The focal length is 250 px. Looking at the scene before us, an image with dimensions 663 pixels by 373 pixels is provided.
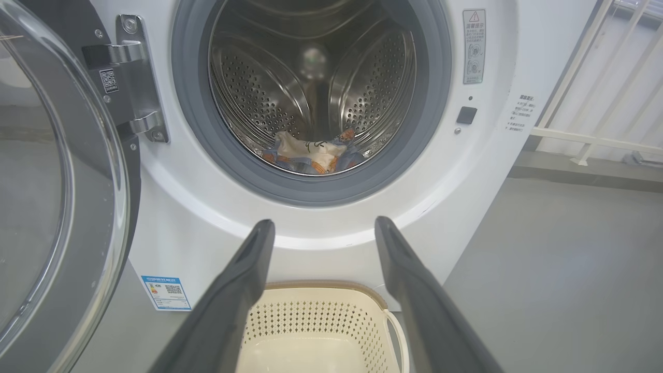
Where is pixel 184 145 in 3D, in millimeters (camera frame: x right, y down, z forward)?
(-184, -45, 313)

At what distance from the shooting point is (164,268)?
408mm

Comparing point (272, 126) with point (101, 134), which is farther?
point (272, 126)

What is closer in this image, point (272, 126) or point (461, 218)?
point (461, 218)

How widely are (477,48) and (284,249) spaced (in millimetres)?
374

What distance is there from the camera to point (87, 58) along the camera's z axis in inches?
7.66

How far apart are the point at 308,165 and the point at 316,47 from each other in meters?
0.290

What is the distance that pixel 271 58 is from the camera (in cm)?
56.0

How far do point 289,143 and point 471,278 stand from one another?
59.7 cm

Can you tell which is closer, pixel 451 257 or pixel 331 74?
pixel 451 257

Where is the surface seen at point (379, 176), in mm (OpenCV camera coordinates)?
(69, -6, 360)

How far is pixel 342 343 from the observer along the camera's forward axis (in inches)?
19.06

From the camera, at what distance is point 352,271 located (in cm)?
44.4

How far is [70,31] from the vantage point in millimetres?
175

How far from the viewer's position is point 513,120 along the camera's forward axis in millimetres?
307

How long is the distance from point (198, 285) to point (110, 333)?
20.1 cm

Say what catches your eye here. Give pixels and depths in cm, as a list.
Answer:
- door hinge [137, 77]: 24.9 cm
- clothes [311, 153]: 50.5 cm

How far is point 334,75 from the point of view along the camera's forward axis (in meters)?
0.608
